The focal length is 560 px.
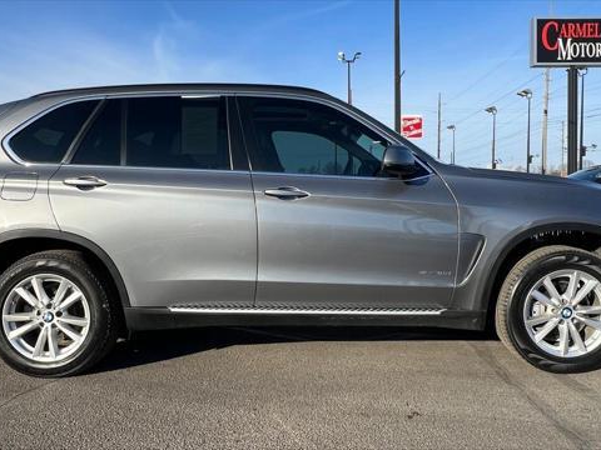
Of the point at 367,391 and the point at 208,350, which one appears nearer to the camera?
the point at 367,391

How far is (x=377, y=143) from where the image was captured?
379 centimetres

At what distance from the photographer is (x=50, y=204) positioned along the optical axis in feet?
11.6

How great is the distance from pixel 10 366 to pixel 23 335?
0.23 meters

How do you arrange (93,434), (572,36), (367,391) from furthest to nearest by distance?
1. (572,36)
2. (367,391)
3. (93,434)

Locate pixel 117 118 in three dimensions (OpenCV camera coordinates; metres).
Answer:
(-1.24, -0.72, 3.78)

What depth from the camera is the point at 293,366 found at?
3887 millimetres

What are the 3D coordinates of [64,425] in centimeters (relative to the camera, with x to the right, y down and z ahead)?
(-127, 108, 300)

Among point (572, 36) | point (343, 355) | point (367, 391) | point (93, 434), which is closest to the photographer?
point (93, 434)

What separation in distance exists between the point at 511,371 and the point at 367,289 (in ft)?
3.79

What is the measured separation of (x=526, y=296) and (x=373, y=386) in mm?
1174

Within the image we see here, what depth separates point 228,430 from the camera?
9.71ft

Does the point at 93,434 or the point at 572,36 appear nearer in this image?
the point at 93,434

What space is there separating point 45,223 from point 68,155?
0.48 meters

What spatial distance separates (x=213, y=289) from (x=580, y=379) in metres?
2.45

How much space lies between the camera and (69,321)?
361 cm

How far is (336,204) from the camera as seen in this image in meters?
3.59

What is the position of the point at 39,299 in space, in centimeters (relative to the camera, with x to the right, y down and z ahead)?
(-169, 48, 361)

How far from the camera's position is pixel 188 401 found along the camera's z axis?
3311 millimetres

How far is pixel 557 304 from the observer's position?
376cm

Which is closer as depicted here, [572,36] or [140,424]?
[140,424]

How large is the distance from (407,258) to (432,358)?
0.92 m

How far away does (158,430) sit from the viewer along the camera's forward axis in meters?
2.95
